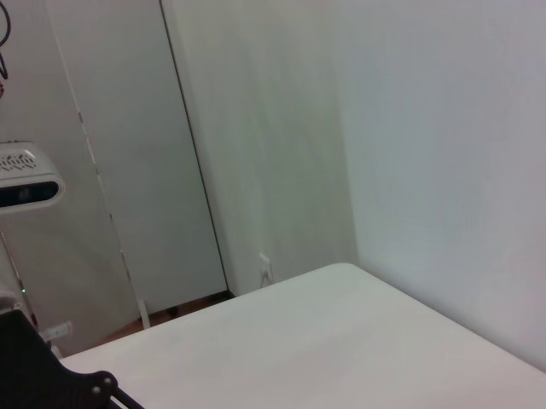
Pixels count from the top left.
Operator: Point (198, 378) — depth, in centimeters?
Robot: 57.8 cm
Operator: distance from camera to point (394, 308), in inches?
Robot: 25.9 in
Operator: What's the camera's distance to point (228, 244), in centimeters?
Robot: 218.1 cm
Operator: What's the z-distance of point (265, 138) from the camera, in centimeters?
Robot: 144.6 cm
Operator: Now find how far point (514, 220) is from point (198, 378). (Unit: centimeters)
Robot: 37.0 cm
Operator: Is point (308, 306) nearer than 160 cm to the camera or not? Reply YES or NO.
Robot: YES
